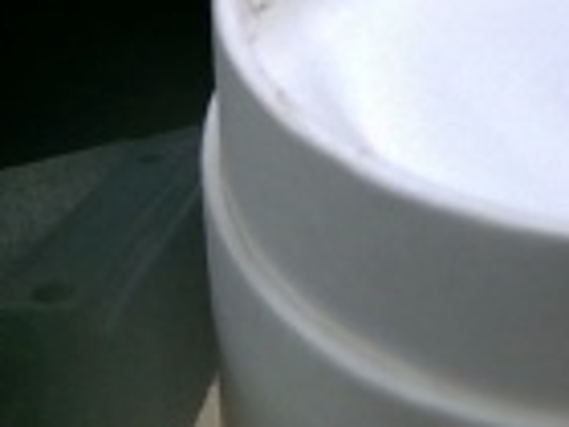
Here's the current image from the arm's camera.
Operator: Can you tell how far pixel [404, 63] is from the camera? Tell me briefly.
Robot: About 0.075 m.
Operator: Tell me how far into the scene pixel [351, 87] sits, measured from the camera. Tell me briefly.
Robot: Estimated at 0.073 m.
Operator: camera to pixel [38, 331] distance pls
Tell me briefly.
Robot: Approximately 0.073 m.
